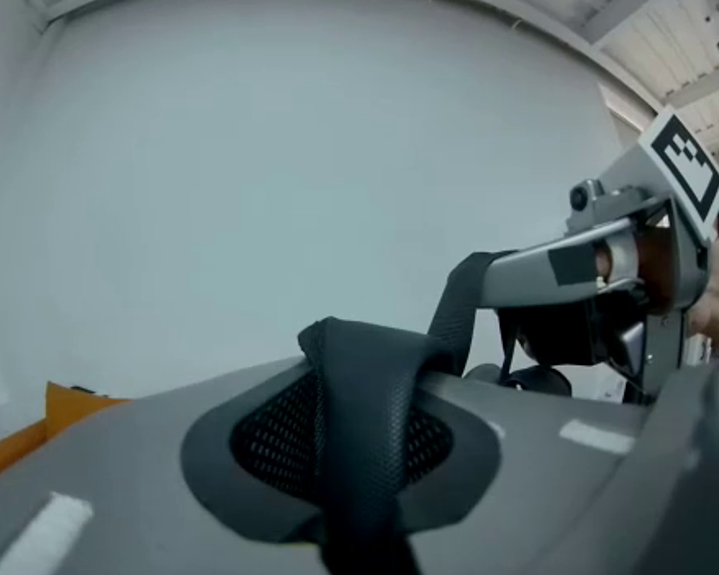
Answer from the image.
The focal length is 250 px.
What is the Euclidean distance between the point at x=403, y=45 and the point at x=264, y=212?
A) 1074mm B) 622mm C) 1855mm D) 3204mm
A
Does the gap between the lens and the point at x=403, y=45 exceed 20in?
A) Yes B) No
A
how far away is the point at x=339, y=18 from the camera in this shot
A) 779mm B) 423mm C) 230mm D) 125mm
A
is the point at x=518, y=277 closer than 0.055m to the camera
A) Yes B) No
B
